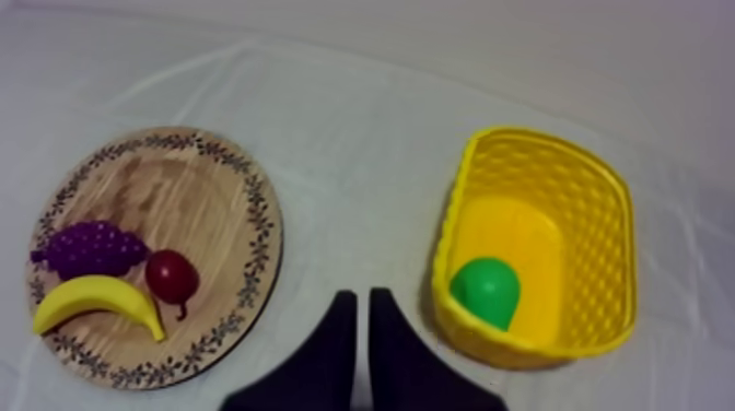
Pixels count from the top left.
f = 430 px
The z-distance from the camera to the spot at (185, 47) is 22.0 in.
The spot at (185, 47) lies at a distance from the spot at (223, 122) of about 7.3 in.
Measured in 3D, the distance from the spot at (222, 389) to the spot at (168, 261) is 4.8 in.
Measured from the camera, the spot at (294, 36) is 22.6 in away.
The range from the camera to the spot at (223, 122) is 19.2 in.
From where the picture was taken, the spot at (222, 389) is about 13.1 in away.
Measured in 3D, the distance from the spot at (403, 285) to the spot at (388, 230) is 2.4 in.
